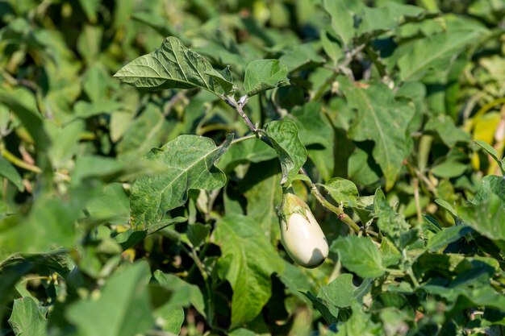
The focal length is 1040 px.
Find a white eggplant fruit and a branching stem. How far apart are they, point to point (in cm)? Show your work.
White eggplant fruit: at (302, 233), depth: about 120.7 cm
Branching stem: at (302, 172), depth: about 123.9 cm
Gap in the image plane: about 7.1 cm
Depth gap = 123.9 - 120.7 = 3.2 cm
Straight-line distance = sqrt(gap in the image plane^2 + depth gap^2) = sqrt(7.1^2 + 3.2^2) = 7.8 cm
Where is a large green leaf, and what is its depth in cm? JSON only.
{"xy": [172, 69], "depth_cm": 123.5}
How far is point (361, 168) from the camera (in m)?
1.565
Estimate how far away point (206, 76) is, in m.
1.231
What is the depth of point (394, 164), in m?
1.531
